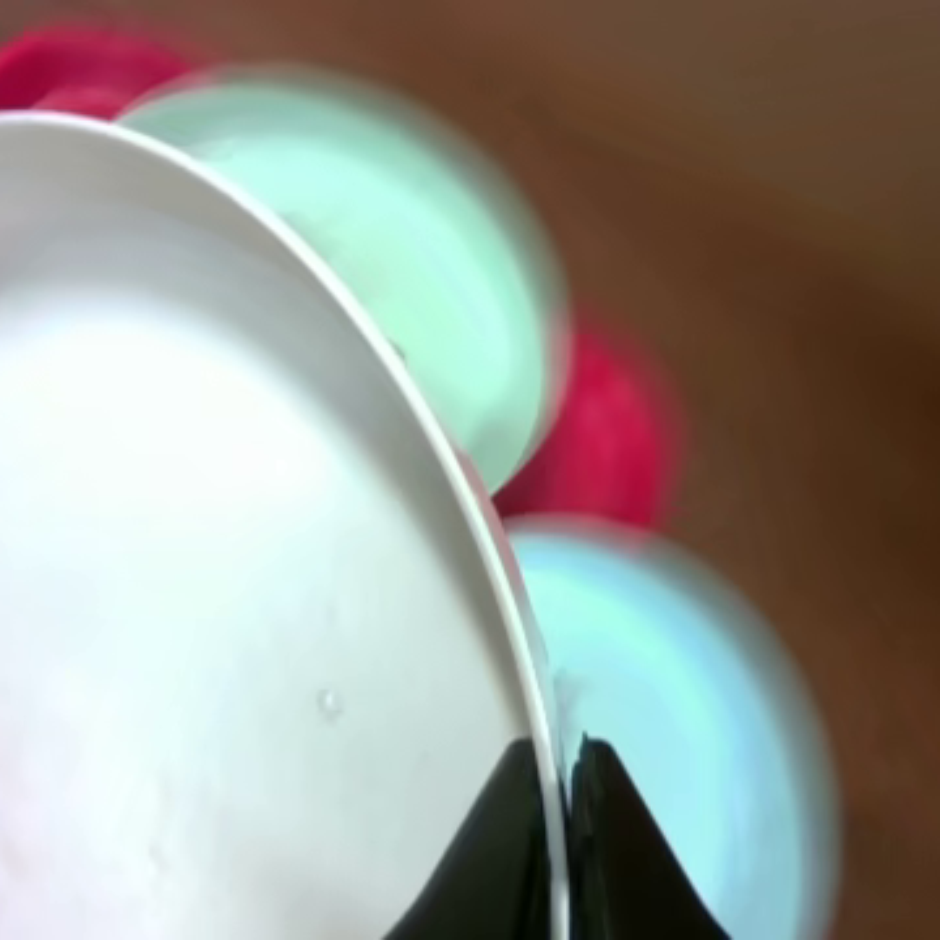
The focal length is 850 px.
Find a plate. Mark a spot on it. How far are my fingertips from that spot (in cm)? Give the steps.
Where the fingertips would meet: pixel (557, 778), depth: about 9.5 cm
Plate: pixel (406, 210), depth: about 36.1 cm
Ahead = object depth - fingertip depth = 36.1 - 9.5 = 26.6 cm
Right of the fingertips: about -6.5 cm
Down from the fingertips: about -14.4 cm
Straight-line distance = sqrt(ahead^2 + right^2 + down^2) = sqrt(26.6^2 + (-6.5)^2 + (-14.4)^2) = 30.9 cm
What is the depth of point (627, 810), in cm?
7.4
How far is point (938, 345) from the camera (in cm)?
58.4
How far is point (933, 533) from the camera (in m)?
0.488
